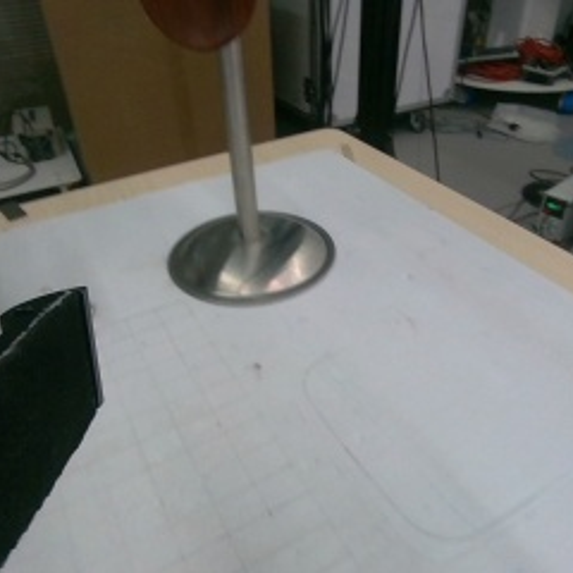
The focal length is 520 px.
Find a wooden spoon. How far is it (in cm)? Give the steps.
Pixel: (206, 32)
Endpoints: (156, 26), (244, 26)
Apparent size = 244 − 156 = 88 px
Real size ≈ 5.3 cm
Distance = focal length × real size / apparent size = 520 × 5.3 / 88 = 31.3 cm
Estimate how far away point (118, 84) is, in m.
1.72
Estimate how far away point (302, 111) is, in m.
2.27
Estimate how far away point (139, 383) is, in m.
0.35
